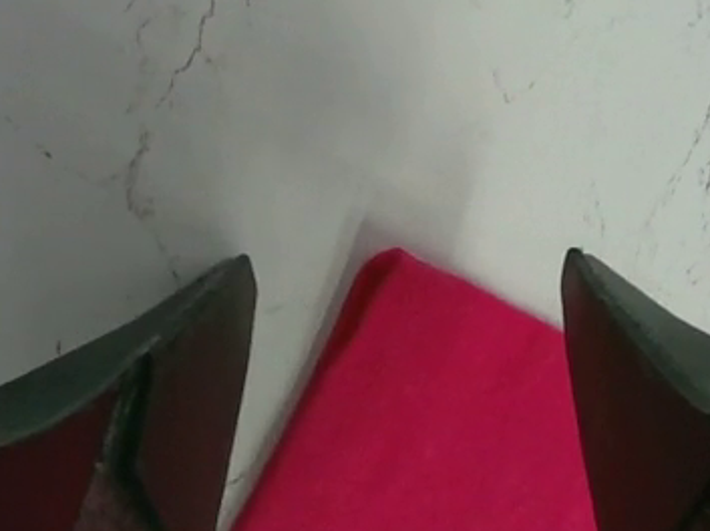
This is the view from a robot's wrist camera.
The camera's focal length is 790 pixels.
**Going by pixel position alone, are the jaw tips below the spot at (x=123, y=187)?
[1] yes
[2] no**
1

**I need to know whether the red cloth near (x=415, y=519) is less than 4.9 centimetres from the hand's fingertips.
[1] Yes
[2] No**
2

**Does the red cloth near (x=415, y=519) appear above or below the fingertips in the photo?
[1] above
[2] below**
2

